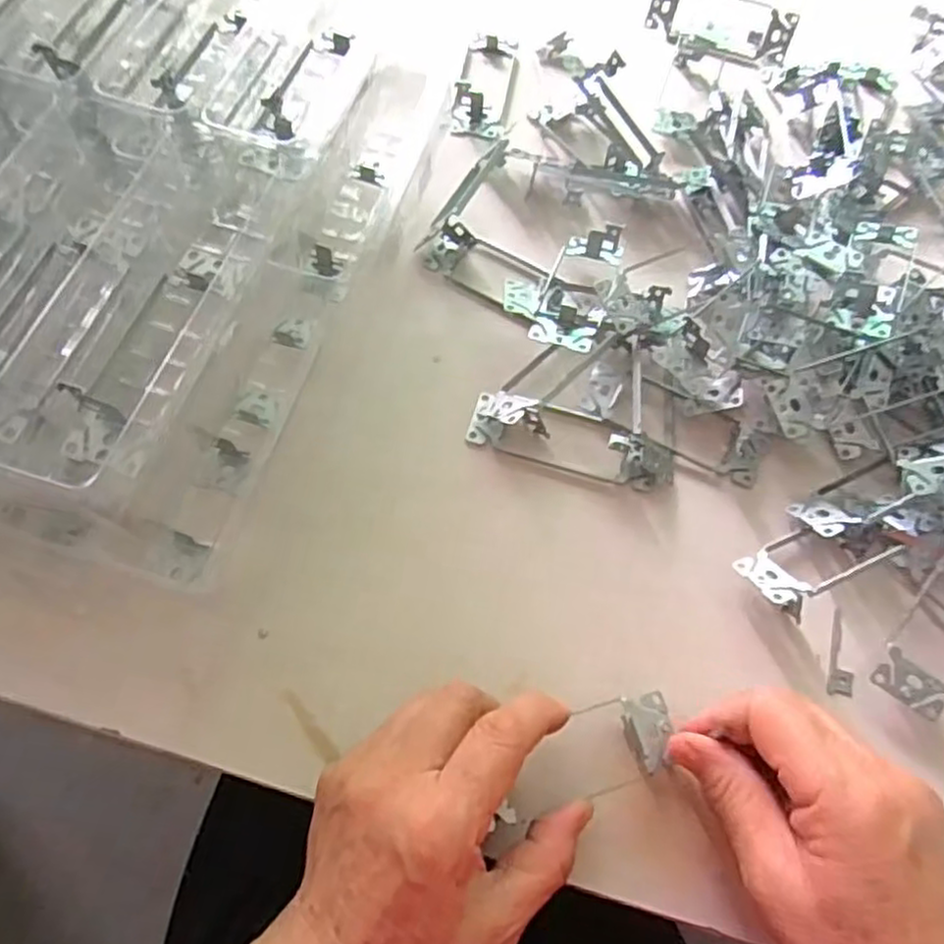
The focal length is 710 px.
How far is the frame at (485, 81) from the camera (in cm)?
49.6
